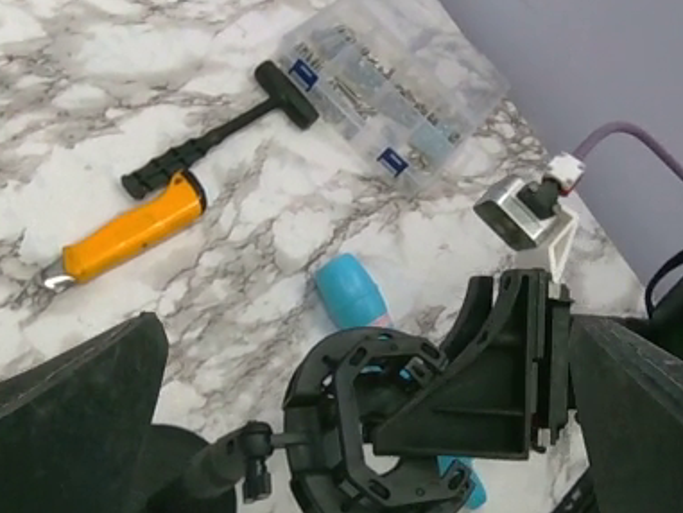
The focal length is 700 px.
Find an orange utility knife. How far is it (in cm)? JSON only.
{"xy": [142, 226], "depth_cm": 52.3}
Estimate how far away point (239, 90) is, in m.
0.66
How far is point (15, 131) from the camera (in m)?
0.52
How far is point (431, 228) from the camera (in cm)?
71.1
